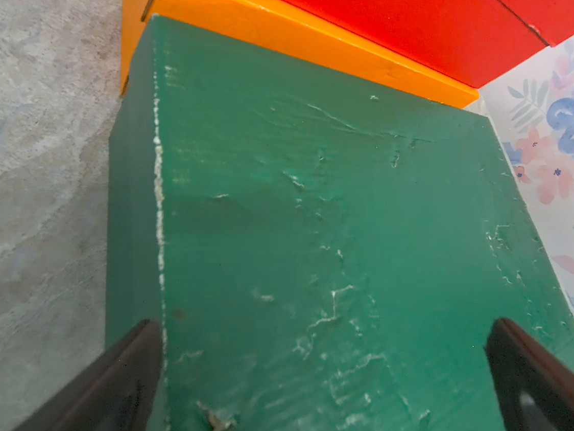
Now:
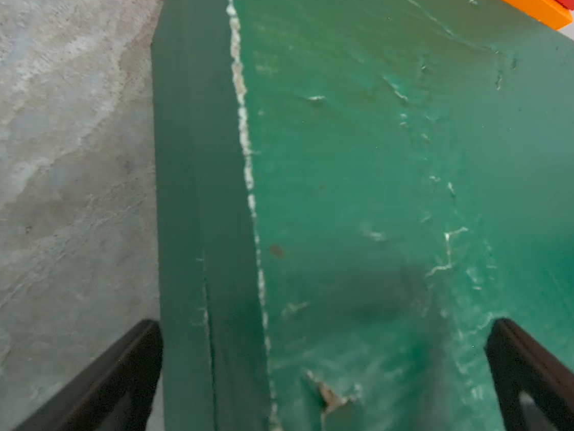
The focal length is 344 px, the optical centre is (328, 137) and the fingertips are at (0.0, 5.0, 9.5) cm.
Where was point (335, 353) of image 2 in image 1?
[222, 388]
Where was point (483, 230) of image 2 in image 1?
[369, 286]
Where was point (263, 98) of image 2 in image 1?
[177, 202]
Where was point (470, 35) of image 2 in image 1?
[370, 126]
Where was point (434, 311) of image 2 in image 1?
[315, 354]
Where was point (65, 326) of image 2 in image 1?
[14, 395]
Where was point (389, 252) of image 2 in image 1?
[277, 309]
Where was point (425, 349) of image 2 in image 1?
[303, 385]
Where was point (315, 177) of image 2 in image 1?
[218, 256]
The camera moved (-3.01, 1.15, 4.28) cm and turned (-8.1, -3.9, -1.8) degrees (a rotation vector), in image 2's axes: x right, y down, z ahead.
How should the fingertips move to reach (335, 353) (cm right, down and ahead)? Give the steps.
In image 1: (222, 388)
Lens distortion: small
Corrected for the turn = (222, 388) rotated by (8.1, 3.9, 1.8) degrees = (249, 314)
Parallax in x = 249 − 335 = -86 px
Pixels from centre = 249 − 328 = -79 px
Depth = (focal length × move right − pixels from centre × move ahead) / parallax = (344 × (-3.01) − (-79) × 4.28) / (-86) = (-1035.44 − (-338.12)) / (-86) = -697.32 / (-86) = 8.1 cm
Right of the camera ≈ 0.2 cm
Down from the camera ≈ 4.8 cm
From the fingertips = (right, down, depth) − fingertips = (0.2, 4.8, 8.1) − (0.0, 5.0, 9.5) = (0.2, -0.2, -1.4) cm
If I closed now, would that point be between the fingertips? yes
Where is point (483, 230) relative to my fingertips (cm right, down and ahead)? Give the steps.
In image 1: (369, 286)
Lens distortion: small
Corrected for the turn = (369, 286) rotated by (8.1, 3.9, 1.8) degrees = (387, 234)
Parallax in x = 387 − 483 = -96 px
Pixels from centre = 387 − 328 = 59 px
Depth = (focal length × move right − pixels from centre × move ahead) / parallax = (344 × (-3.01) − 59 × 4.28) / (-96) = (-1035.44 − 252.52) / (-96) = -1287.96 / (-96) = 13.4 cm
Right of the camera ≈ 6.1 cm
Down from the camera ≈ 3.4 cm
From the fingertips = (right, down, depth) − fingertips = (6.1, 3.4, 13.4) − (0.0, 5.0, 9.5) = (6.1, -1.6, 3.9) cm
If I closed now, would that point be between the fingertips? no
